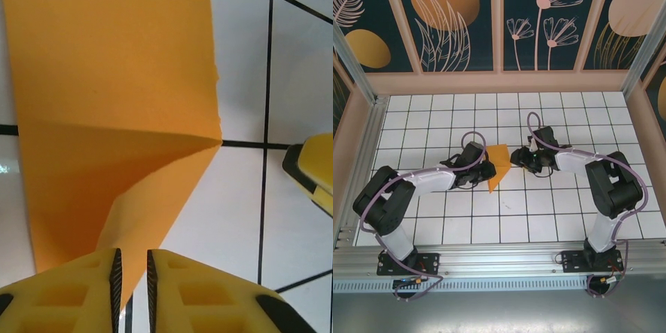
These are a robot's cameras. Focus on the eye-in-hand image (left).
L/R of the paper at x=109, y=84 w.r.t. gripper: left
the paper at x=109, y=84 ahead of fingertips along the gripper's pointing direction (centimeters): 6.3
